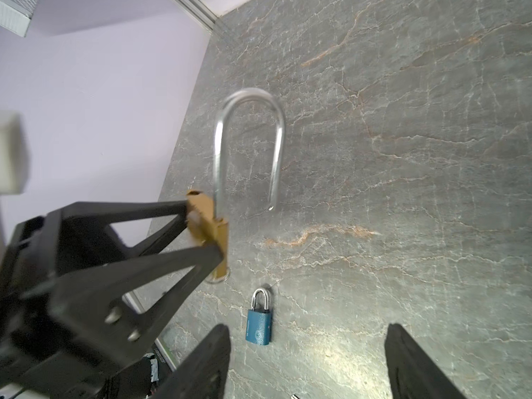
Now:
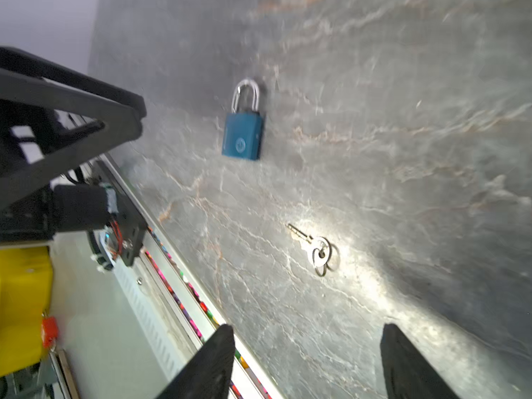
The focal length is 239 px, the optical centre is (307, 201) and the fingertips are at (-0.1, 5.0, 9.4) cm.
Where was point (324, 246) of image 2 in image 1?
out of view
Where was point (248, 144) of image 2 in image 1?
[262, 334]
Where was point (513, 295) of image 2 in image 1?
out of view
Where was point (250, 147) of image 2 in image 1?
[264, 336]
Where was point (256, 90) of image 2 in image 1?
[266, 295]
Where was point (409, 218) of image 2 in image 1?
[365, 392]
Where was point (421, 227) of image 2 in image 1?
out of view
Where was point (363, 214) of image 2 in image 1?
[339, 389]
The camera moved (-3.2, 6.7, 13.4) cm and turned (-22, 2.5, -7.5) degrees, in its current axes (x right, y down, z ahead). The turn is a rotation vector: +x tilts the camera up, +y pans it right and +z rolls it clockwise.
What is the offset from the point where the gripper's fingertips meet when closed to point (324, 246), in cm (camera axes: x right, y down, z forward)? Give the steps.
Match in image 1: out of view, so can't triangulate
Depth by eye ≈ 16.9 cm
Right of the camera ≈ 1.2 cm
Down from the camera ≈ 3.0 cm
Offset = (right, down, depth) − fingertips = (1.2, 3.0, 16.9) − (-0.1, 5.0, 9.4) = (1.3, -2.0, 7.5) cm
Between the fingers? no
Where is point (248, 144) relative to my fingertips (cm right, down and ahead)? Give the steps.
Match in image 1: (262, 334)
Lens distortion: small, but non-square pixels can throw off triangulation
Depth by eye ≈ 19.3 cm
Right of the camera ≈ -4.8 cm
Down from the camera ≈ -4.3 cm
Offset = (right, down, depth) − fingertips = (-4.8, -4.3, 19.3) − (-0.1, 5.0, 9.4) = (-4.7, -9.3, 9.9) cm
Between the fingers? no
